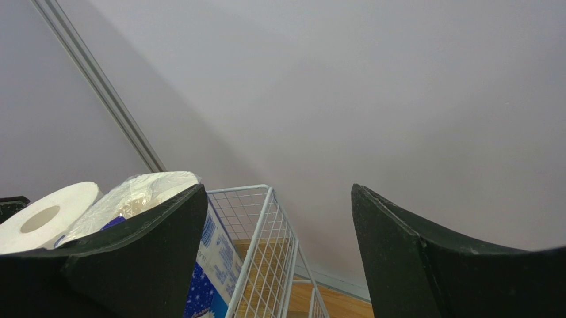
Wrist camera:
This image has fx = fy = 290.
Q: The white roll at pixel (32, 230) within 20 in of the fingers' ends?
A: Yep
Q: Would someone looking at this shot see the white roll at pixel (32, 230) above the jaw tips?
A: Nope
